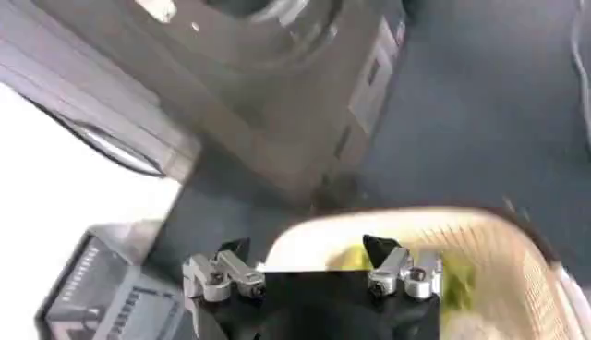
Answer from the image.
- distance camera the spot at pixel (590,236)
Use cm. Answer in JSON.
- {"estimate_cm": 34.0}
